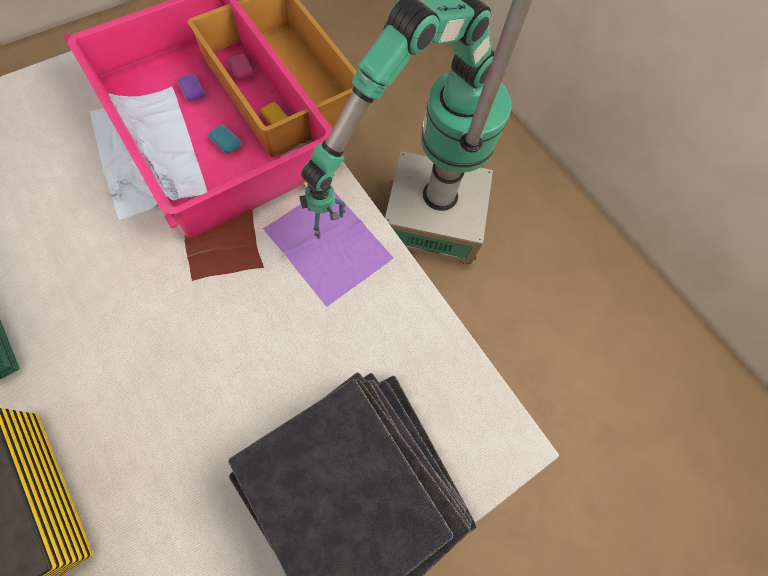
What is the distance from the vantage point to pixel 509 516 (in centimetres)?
224.0

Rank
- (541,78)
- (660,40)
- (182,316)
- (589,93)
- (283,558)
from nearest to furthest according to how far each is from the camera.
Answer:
(283,558) → (182,316) → (660,40) → (589,93) → (541,78)

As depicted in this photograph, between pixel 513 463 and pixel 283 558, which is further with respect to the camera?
pixel 513 463

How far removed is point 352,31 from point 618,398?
120.21 inches

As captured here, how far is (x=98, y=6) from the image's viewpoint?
10.685 ft

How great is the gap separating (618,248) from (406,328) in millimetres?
1777

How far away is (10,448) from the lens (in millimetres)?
1352

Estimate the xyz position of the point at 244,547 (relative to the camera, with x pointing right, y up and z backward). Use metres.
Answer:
(-0.451, -0.840, -1.474)

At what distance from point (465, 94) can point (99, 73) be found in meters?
1.674

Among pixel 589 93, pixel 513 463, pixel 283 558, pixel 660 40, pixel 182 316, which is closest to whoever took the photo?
pixel 283 558

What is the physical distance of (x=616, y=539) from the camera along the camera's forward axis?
7.324 ft

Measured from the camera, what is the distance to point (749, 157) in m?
2.030

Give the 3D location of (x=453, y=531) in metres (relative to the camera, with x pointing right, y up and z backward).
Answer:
(0.209, -0.733, -1.372)

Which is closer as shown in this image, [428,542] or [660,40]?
[428,542]

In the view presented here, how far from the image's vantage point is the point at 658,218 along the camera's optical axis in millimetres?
2602

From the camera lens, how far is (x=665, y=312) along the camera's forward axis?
269.4cm

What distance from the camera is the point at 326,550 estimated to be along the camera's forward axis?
1.311 metres

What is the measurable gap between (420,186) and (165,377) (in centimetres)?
159.8

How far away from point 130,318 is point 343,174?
3.406 feet

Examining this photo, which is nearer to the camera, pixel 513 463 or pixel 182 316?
pixel 513 463

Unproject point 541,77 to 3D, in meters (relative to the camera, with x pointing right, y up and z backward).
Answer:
(0.971, 1.298, -2.808)

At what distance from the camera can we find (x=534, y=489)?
90.27 inches

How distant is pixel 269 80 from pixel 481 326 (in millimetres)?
1684
